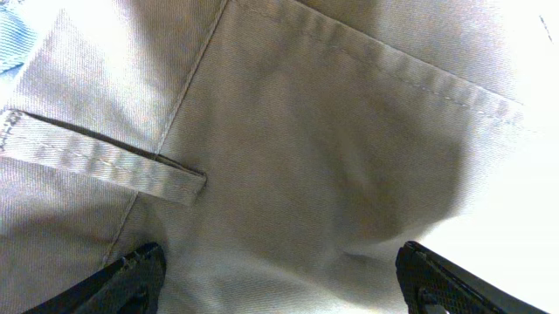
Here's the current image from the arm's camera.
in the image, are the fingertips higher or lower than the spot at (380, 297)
higher
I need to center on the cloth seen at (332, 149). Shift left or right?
right
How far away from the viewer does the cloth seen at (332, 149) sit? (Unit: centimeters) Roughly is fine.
10 cm
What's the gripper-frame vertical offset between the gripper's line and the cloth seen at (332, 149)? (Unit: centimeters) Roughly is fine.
up: 3 cm
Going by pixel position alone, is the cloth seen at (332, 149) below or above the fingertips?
above
